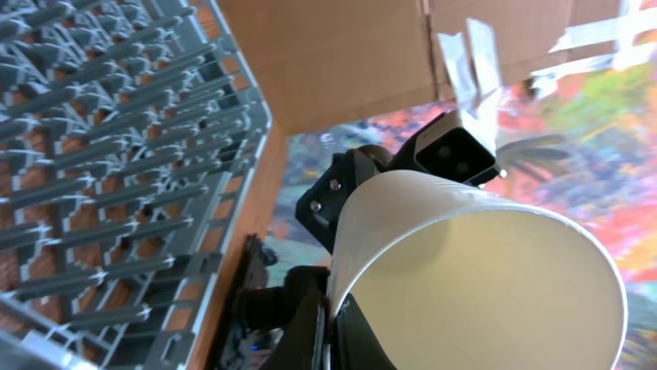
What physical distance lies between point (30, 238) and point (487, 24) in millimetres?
861

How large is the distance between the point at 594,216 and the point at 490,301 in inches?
47.98

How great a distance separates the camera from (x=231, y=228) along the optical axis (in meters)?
0.404

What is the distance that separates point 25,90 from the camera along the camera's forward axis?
0.292m

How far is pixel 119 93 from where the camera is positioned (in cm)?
39.0

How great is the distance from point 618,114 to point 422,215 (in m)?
1.073

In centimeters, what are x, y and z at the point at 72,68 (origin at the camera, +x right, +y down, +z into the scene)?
(-26.0, -11.9, 33.4)

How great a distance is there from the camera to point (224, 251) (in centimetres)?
37.9

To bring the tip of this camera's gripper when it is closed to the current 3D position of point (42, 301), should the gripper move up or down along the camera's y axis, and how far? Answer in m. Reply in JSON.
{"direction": "down", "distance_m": 0.065}

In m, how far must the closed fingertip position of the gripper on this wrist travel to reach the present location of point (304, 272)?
0.417

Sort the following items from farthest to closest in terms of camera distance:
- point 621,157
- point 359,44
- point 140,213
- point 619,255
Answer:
point 619,255, point 621,157, point 359,44, point 140,213

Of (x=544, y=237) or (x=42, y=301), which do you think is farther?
(x=42, y=301)

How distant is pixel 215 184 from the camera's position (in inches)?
18.59

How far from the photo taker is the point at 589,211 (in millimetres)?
1034

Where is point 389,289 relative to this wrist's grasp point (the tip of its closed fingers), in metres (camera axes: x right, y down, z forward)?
(0.026, 0.008, 0.041)

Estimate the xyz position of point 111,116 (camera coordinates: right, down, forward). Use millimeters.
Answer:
(-242, -77, 368)

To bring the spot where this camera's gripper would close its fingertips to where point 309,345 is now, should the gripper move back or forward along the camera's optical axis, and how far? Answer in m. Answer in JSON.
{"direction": "back", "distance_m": 0.033}

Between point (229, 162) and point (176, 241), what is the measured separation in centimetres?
15.1

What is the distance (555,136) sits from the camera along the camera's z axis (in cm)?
89.3

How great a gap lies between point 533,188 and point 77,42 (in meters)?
1.105

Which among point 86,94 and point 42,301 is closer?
point 42,301

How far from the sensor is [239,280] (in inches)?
21.67

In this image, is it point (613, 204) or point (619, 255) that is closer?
point (613, 204)

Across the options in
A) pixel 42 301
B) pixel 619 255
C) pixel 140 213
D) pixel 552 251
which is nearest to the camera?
pixel 552 251

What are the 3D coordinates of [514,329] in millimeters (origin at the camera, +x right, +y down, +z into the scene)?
(58, 45, 104)

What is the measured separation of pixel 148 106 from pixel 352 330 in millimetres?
385

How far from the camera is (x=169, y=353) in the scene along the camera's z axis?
297 mm
